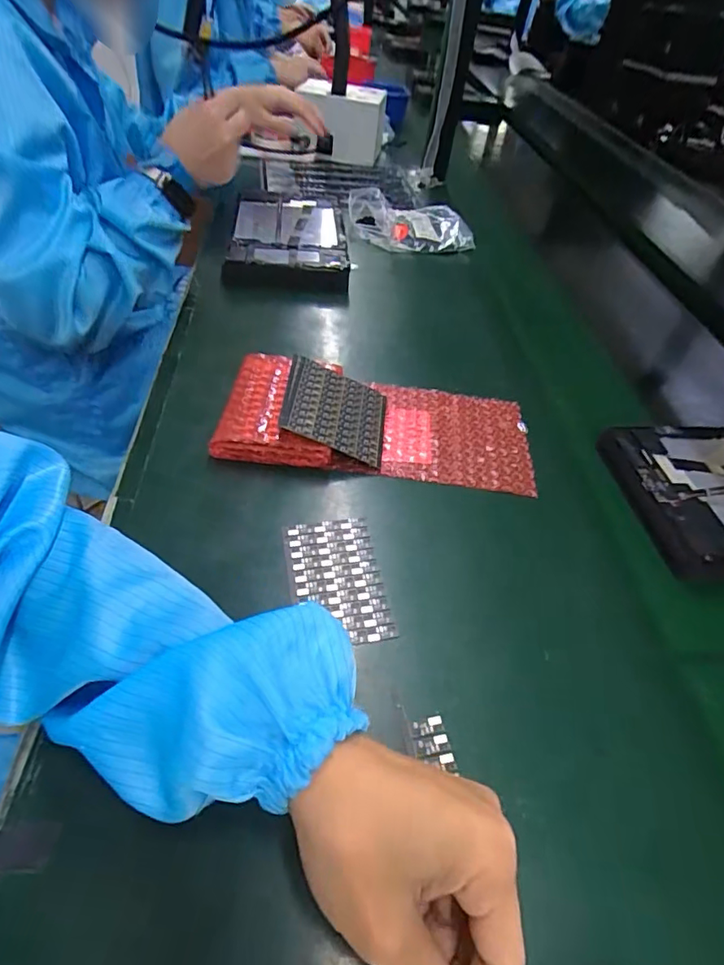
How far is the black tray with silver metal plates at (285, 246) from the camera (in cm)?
69.9
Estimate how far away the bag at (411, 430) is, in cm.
45.5
